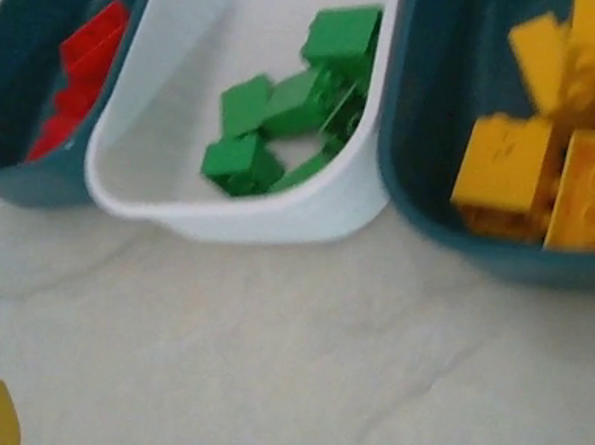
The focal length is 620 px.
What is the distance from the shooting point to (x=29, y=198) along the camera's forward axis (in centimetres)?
39.1

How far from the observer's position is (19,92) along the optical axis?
45.8 cm

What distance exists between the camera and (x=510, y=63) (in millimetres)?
298

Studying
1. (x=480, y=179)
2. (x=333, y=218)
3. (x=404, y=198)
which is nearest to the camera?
(x=404, y=198)

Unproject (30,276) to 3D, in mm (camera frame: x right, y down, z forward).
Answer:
(-171, 34, 405)

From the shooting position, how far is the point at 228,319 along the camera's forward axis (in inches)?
12.50

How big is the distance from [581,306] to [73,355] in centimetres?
26.7

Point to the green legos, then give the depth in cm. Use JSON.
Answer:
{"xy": [289, 103], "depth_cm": 32.2}

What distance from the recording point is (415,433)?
0.824ft

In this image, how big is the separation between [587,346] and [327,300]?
11.4cm

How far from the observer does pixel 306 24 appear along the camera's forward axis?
1.249 feet

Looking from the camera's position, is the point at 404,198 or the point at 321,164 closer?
the point at 404,198

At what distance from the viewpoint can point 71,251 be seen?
0.40 metres

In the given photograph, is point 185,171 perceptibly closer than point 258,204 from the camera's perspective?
No

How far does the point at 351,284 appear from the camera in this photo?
0.29 metres

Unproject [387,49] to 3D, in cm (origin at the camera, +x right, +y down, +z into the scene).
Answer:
(3.8, -7.3, 25.5)

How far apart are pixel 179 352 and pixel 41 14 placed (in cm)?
30.8

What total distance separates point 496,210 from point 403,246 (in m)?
0.05
